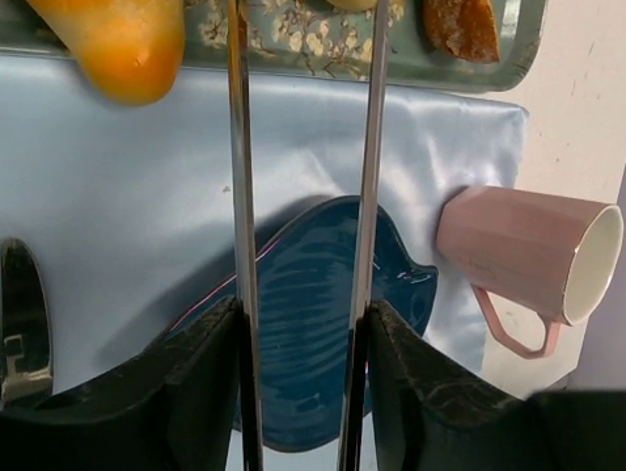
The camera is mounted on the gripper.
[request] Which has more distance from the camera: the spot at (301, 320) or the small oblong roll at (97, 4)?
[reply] the spot at (301, 320)
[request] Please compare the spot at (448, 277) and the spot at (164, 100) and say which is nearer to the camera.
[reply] the spot at (164, 100)
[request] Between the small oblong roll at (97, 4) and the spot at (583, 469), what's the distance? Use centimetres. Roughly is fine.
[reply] 18 centimeters
